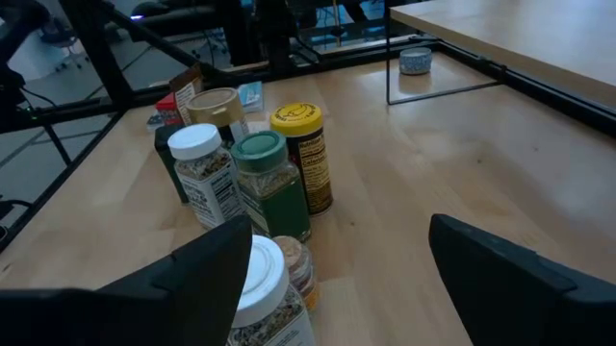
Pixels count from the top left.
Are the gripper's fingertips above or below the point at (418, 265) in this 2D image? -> above
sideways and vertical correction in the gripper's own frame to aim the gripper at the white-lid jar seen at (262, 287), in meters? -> 0.031 m left / 0.038 m down
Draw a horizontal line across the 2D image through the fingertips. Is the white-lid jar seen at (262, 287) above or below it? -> below
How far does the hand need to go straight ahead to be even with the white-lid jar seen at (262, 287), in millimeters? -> around 14 mm
